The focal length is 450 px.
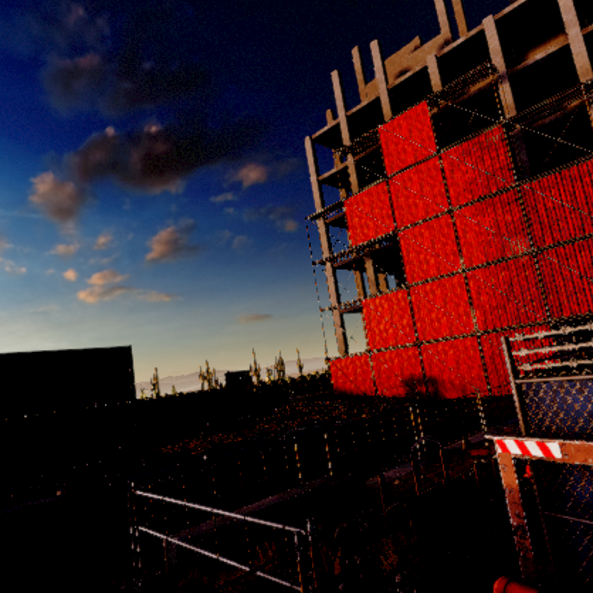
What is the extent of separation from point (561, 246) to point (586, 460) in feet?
84.7

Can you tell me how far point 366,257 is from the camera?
3679 centimetres

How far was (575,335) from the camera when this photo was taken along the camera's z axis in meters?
7.44

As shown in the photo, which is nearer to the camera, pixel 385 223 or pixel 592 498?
pixel 592 498

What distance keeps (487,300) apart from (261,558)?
82.8 ft

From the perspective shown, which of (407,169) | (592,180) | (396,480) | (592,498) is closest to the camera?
(592,498)

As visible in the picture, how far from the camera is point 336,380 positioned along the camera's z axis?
3599cm

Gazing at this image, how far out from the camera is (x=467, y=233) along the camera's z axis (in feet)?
96.4

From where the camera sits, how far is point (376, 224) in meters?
33.9

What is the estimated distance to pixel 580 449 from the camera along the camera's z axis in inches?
136

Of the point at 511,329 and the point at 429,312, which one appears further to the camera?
the point at 429,312

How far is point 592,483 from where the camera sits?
376 centimetres

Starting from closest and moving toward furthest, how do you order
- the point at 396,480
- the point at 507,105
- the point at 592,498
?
the point at 592,498 → the point at 396,480 → the point at 507,105

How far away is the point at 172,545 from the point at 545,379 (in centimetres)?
562

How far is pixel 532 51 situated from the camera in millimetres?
33044

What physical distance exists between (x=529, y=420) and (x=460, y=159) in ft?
93.9

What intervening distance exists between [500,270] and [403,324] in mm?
7146

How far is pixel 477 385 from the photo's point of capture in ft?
93.9

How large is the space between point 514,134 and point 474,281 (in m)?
9.52

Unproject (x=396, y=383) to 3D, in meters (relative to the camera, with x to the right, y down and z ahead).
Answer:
(7.02, 6.17, 32.41)

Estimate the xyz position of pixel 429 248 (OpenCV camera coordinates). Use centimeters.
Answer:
(879, -313, 3108)

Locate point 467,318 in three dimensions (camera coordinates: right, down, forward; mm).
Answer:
(10629, 1404, 29179)

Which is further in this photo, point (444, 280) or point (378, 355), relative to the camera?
point (378, 355)
